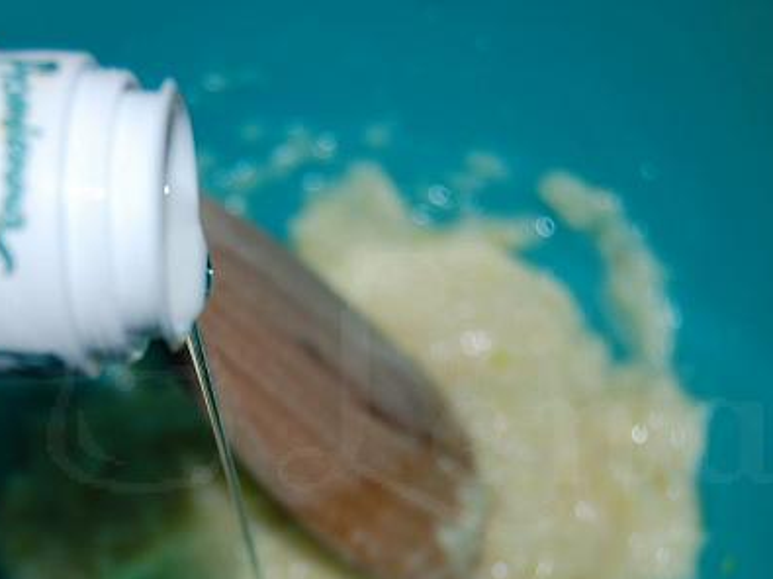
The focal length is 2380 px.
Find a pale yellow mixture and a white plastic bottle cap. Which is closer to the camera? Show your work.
Pale yellow mixture: pixel (535, 466), depth ≈ 36.8 cm
White plastic bottle cap: pixel (67, 212), depth ≈ 22.3 cm
Comparison: 22.3 < 36.8
Closer to the camera: white plastic bottle cap
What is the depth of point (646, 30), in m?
0.346
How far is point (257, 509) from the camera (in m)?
0.361
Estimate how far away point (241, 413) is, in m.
0.323
